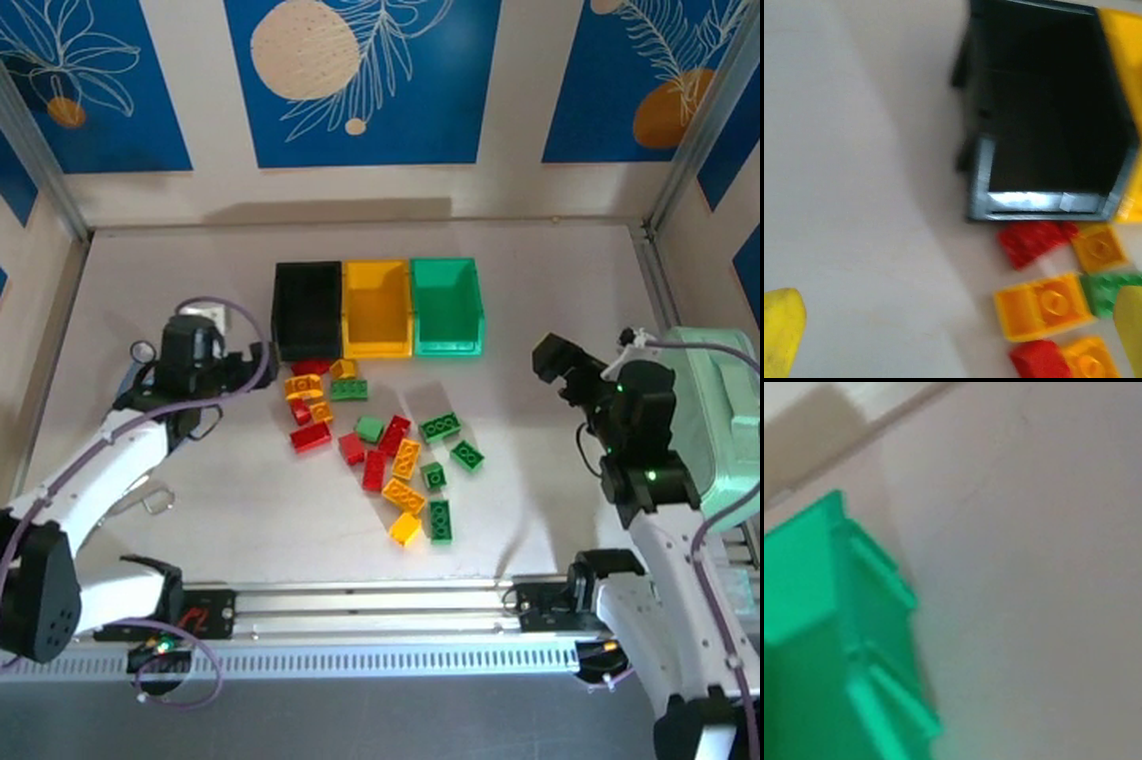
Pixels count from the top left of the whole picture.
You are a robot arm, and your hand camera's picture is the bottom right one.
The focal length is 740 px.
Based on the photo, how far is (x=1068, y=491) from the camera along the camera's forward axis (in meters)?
0.431

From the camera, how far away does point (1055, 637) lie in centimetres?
37.5

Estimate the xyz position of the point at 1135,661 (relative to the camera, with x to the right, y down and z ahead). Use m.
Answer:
(0.083, 0.042, 0.344)

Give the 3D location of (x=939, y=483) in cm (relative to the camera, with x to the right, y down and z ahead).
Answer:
(-1.0, -5.8, 49.9)

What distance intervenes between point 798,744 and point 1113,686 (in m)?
0.184

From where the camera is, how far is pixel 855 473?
1.847 ft

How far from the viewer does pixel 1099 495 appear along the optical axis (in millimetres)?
416

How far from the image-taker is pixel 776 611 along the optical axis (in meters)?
0.456

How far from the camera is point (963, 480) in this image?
0.487 metres

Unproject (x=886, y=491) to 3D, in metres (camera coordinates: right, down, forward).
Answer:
(-0.048, -0.056, 0.526)

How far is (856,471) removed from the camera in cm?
56.3

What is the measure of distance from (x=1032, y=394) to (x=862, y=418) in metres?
0.164

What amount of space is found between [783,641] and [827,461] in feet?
0.681

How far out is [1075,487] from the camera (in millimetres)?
429

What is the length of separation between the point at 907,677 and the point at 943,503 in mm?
155

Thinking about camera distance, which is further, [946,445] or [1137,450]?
[946,445]

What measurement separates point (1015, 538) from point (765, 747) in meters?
0.188

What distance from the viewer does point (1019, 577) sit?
411 mm

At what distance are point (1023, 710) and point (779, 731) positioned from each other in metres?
0.156
